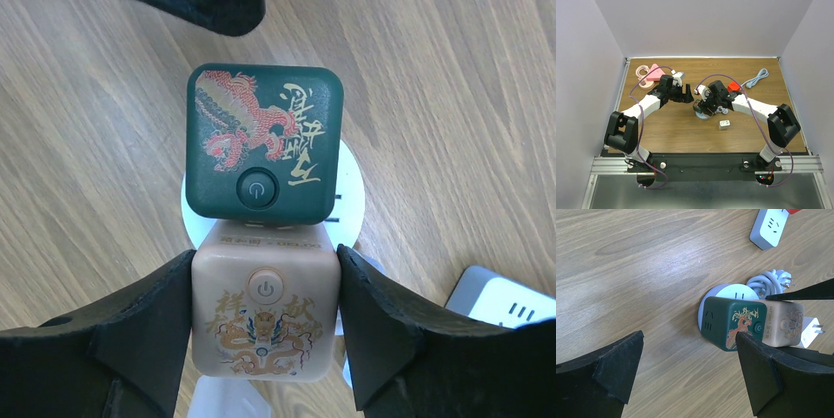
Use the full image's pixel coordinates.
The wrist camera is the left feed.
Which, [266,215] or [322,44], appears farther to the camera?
[322,44]

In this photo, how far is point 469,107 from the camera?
0.211 meters

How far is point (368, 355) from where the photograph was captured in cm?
9.5

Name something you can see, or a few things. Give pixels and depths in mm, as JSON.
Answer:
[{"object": "beige cube plug", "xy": [265, 327], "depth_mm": 128}, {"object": "green cube", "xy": [262, 144], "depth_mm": 120}]

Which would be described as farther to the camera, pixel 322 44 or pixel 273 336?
pixel 322 44

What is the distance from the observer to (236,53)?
19.9 cm

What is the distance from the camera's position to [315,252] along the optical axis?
4.94 inches

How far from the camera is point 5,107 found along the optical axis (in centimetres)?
20.0

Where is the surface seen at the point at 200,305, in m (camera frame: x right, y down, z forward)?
(-0.029, 0.035, 0.126)

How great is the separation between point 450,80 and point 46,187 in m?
0.257

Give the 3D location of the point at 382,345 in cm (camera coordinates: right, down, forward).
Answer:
(2.5, 3.2, 8.3)

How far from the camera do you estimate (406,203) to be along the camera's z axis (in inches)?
8.75

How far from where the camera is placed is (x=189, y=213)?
0.212 m

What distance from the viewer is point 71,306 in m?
0.227

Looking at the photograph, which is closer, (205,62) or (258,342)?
(258,342)

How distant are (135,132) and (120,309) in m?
0.149

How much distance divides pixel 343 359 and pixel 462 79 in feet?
0.659

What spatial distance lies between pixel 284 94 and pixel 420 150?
132 millimetres
